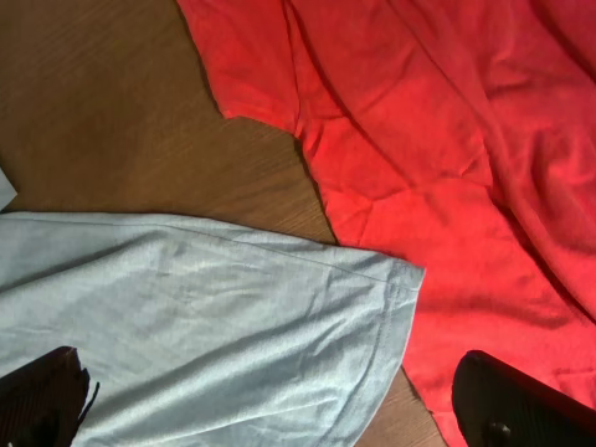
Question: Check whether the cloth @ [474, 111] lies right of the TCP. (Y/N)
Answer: Y

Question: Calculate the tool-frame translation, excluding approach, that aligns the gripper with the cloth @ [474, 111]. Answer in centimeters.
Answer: 14.5 cm to the right, then 2.5 cm up

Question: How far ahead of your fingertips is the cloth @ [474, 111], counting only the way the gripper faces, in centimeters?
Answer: 22.1 cm

